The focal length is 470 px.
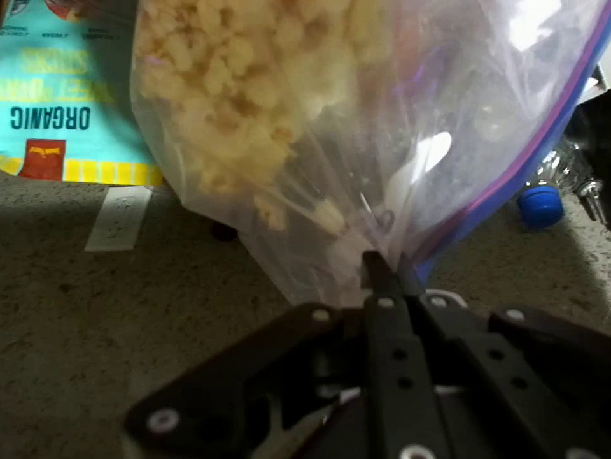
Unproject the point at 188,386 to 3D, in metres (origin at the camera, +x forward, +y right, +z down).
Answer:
(0.094, -0.024, 0.031)

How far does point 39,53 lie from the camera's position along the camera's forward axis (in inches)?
17.61

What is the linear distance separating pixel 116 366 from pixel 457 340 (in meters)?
0.50

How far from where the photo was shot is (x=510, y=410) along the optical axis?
81mm

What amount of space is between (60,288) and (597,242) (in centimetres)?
65.1

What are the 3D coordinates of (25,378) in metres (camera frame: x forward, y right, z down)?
(0.530, -0.321, 0.171)

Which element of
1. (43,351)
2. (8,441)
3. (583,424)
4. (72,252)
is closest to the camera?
(583,424)

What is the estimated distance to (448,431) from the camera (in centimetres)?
8.2

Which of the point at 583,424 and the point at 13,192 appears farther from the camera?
the point at 13,192

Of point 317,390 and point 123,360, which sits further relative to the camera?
point 123,360

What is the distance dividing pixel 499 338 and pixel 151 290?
52.9cm

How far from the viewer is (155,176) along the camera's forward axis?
0.43m

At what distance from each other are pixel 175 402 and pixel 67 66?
450 millimetres

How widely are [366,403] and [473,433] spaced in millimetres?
20

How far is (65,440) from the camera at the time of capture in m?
0.48

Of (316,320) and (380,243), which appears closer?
(316,320)

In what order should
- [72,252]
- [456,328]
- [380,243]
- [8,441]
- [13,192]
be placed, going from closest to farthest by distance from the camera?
[456,328]
[380,243]
[8,441]
[72,252]
[13,192]

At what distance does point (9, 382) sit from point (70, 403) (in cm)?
8.7

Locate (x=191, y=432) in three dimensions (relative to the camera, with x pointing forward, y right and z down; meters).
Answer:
(0.083, -0.020, 0.036)

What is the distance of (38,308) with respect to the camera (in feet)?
1.92

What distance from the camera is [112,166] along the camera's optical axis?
43.3 cm

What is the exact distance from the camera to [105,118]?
0.43m

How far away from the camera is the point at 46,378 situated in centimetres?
52.5
